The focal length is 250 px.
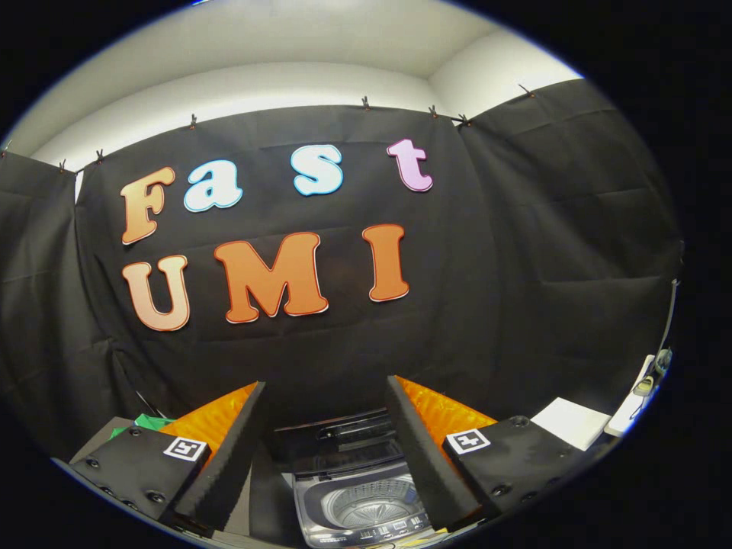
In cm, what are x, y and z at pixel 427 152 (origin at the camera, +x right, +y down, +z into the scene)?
(31.8, -66.7, 104.4)

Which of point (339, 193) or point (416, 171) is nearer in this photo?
point (339, 193)

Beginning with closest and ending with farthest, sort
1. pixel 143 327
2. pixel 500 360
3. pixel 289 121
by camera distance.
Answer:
pixel 143 327, pixel 289 121, pixel 500 360

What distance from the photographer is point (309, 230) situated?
870 millimetres

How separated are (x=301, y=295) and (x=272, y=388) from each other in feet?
1.496

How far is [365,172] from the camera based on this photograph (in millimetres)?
947

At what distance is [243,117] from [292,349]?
121.1cm

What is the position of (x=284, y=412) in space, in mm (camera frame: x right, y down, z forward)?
(-320, 665, 858)

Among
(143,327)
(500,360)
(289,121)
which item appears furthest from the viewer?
(500,360)

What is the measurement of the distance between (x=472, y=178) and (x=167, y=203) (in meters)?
1.402

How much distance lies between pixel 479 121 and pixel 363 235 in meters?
1.084

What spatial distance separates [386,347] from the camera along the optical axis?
0.938m

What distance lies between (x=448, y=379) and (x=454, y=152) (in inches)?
49.69

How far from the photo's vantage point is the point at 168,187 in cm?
74.5

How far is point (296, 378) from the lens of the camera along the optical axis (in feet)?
2.827

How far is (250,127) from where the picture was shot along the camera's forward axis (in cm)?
84.6

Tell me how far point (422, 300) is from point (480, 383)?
2.042 ft

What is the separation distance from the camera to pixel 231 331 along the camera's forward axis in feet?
2.631

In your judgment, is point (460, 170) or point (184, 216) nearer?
point (184, 216)

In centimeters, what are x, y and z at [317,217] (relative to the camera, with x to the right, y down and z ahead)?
(-17.1, -24.0, 88.0)

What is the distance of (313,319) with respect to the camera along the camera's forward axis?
2.853ft

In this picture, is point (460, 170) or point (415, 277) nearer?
point (415, 277)

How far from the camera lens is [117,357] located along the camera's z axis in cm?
64.0
